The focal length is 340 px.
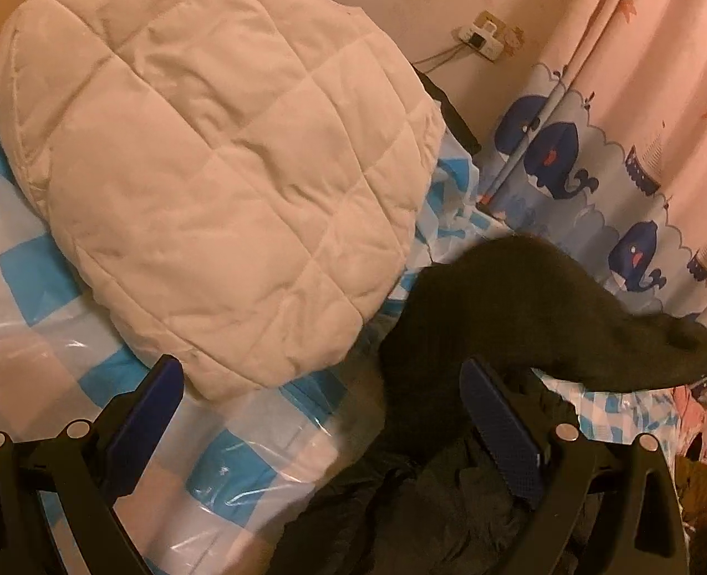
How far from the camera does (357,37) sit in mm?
219

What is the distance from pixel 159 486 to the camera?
0.153 metres

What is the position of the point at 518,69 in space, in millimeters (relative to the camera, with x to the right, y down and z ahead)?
(553, -674, 841)

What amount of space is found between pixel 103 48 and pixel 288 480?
0.290 metres

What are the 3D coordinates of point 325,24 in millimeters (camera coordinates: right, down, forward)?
(-15, -185, 190)

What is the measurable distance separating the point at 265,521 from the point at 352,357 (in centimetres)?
18.0

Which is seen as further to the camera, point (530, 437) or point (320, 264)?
point (320, 264)

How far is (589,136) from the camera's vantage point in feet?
2.474

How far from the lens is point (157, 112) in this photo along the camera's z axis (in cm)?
13.4

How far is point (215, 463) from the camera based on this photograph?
0.184m

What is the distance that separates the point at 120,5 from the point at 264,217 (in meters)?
0.149

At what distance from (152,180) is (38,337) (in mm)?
134

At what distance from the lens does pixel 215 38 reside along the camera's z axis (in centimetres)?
13.5

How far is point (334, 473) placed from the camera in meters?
0.239

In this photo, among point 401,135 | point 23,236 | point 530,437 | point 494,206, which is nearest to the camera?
point 530,437

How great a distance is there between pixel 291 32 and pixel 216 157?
3.92 inches

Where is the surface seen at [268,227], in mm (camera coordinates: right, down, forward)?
(-48, -34, 188)

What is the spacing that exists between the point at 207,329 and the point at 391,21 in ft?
3.536

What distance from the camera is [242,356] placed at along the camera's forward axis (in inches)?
7.17

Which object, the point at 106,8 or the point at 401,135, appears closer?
the point at 106,8

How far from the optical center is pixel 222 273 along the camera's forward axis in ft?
0.548

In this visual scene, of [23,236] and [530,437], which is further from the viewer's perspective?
[23,236]

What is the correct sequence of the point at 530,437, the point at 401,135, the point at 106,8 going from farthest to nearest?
the point at 401,135
the point at 106,8
the point at 530,437
